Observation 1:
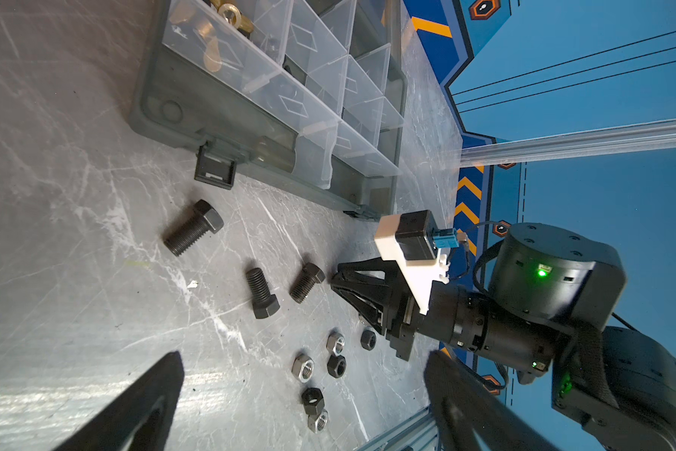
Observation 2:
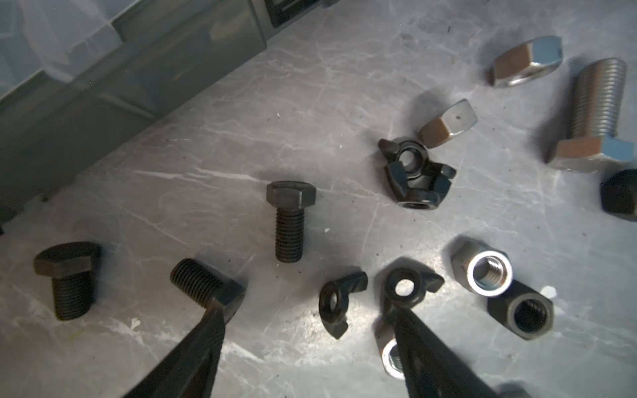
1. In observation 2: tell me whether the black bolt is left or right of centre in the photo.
left
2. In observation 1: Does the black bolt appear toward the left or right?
left
